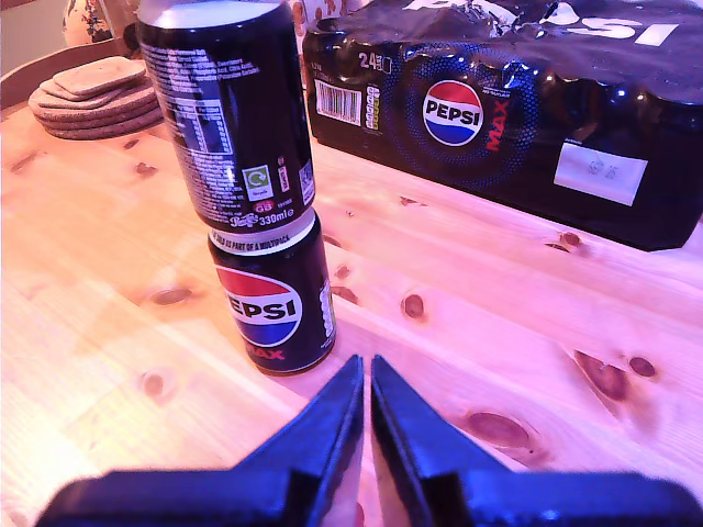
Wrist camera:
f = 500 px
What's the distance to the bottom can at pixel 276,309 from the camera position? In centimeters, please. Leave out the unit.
28.7
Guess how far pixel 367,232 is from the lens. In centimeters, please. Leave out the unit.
43.8
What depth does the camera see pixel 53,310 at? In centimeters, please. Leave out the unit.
39.0
